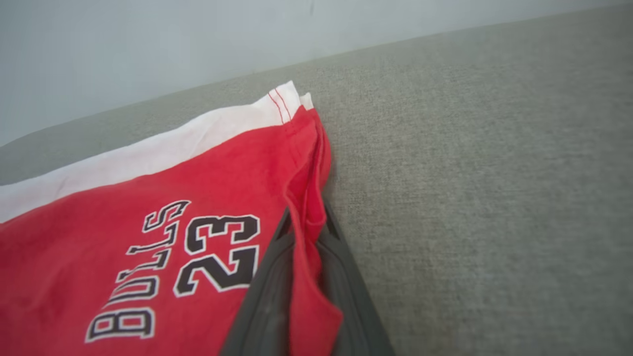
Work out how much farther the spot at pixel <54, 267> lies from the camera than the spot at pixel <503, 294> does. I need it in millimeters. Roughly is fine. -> 37
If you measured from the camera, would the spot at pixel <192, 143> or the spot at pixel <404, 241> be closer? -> spot at pixel <404, 241>
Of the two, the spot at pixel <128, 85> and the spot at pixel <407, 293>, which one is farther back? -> spot at pixel <128, 85>
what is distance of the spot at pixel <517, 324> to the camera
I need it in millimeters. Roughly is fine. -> 68
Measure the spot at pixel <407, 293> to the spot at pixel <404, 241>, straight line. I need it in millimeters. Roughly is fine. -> 18
